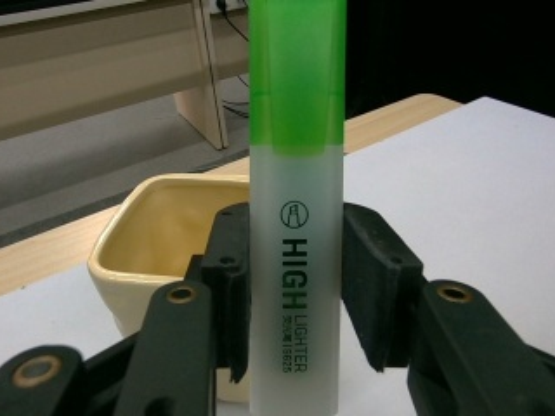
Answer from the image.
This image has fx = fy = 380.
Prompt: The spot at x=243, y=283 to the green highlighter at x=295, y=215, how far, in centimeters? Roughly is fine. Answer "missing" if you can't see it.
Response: 2 cm.

